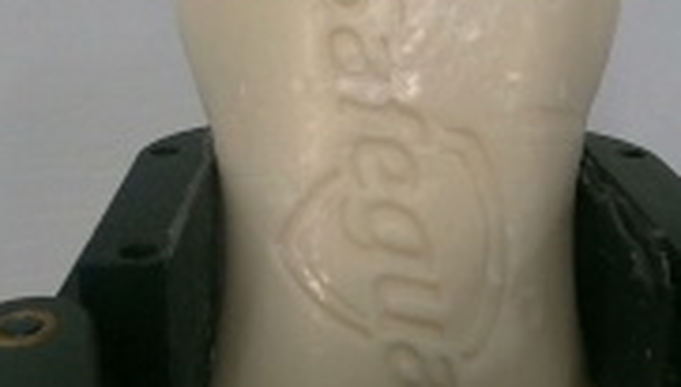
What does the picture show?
A cream-colored, soap-like bar with raised lettering and a shield-like outline sits between two black gripper jaws against a pale gray background.
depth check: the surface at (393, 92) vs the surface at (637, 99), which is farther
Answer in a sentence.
That's the surface at (637, 99).
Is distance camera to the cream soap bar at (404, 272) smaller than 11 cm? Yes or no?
yes
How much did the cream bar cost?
The photo can't tell its price.
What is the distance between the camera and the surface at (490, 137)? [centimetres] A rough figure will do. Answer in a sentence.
It's 8 cm away.
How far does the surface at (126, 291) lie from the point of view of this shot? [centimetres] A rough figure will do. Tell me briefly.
Estimated at 7 cm.
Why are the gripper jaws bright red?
They aren't red; they're black.
